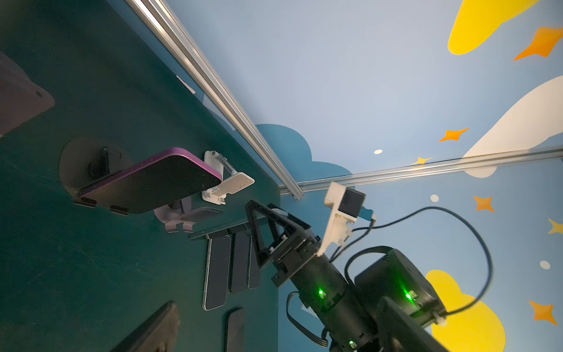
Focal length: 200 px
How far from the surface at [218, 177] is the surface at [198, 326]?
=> 31.6 centimetres
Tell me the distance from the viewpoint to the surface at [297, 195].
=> 86.6 centimetres
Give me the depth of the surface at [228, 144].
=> 54.1 centimetres
